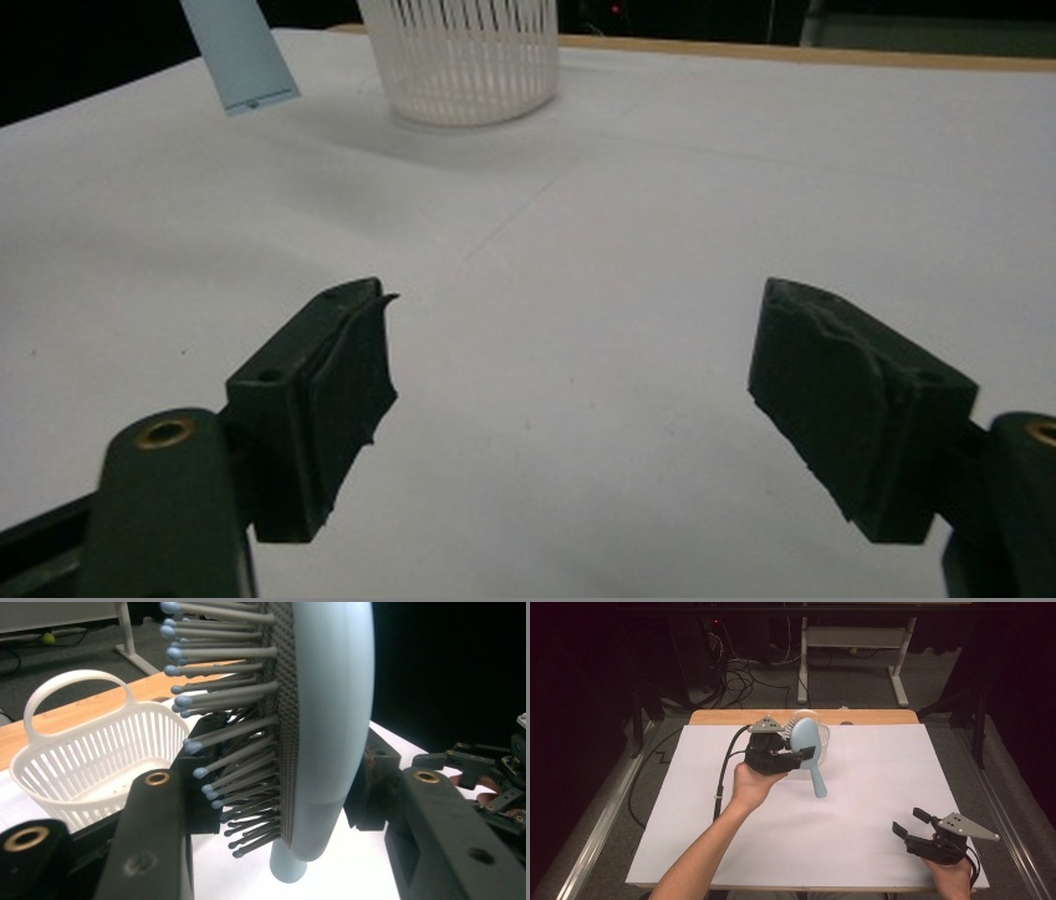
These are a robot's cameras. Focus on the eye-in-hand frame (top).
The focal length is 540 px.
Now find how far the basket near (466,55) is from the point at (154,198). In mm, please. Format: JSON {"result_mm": 207}
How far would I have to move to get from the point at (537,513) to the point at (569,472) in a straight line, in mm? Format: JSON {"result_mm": 16}
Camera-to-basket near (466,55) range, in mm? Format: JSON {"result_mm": 314}
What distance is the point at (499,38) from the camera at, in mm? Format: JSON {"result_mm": 316}
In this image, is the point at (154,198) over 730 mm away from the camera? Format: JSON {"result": false}
